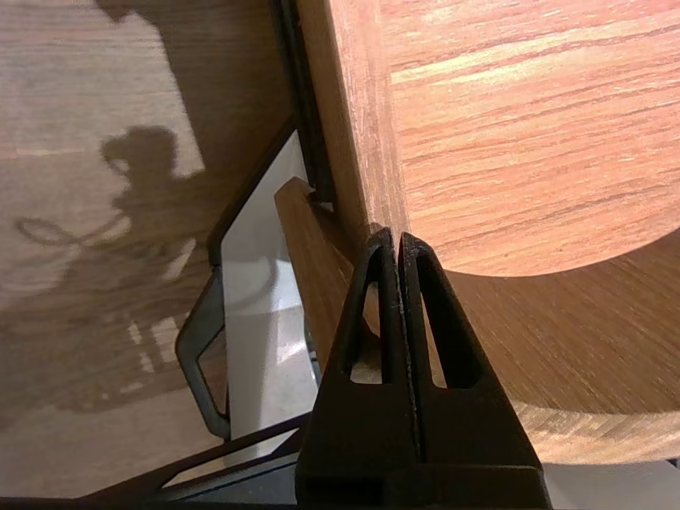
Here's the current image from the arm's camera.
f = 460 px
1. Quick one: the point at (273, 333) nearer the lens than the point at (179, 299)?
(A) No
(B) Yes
B
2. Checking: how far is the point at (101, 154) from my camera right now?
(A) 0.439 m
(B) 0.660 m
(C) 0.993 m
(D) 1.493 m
B
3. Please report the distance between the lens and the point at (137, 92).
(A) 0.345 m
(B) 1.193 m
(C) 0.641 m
C
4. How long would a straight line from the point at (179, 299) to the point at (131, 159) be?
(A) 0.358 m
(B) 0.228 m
B
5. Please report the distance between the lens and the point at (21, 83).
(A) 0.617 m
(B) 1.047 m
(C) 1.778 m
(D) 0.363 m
A
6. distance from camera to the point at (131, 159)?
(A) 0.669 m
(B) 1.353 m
A
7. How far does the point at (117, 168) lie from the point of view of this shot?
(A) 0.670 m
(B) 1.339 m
A
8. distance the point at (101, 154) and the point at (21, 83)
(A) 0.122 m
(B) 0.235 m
A
